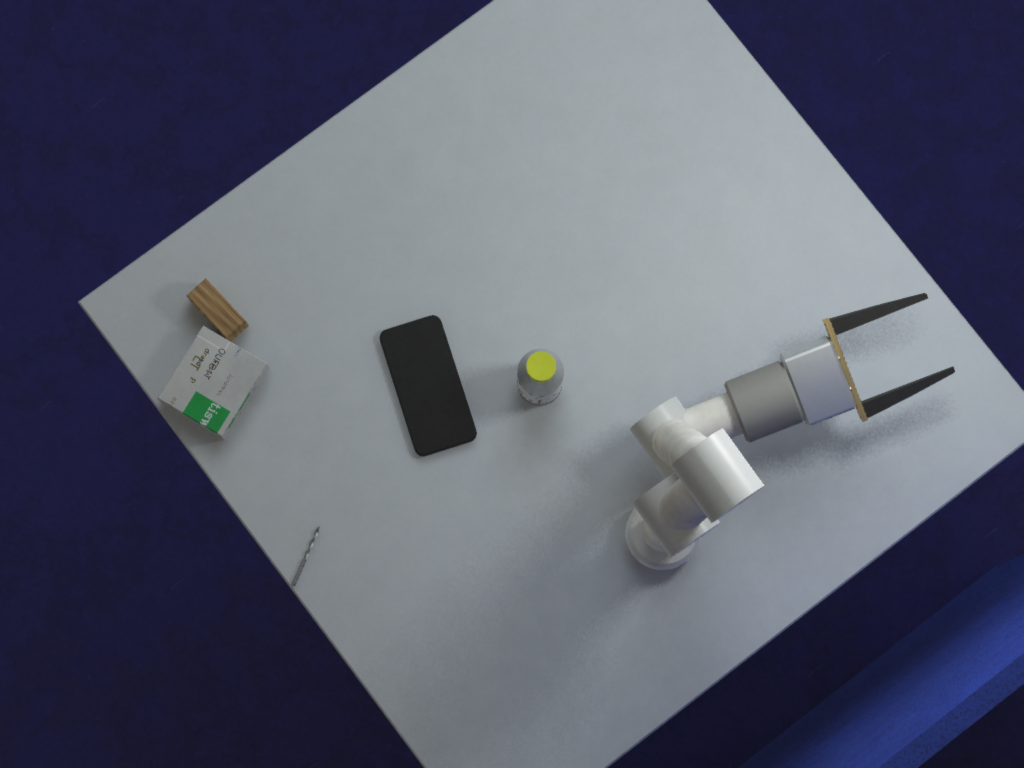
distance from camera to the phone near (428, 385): 2.33 metres
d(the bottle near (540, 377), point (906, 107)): 1.06 metres
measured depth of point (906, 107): 3.08 metres
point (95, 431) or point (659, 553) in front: point (659, 553)
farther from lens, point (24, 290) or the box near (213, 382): point (24, 290)
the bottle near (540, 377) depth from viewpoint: 2.23 metres
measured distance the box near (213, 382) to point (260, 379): 0.05 metres
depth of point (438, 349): 2.34 metres
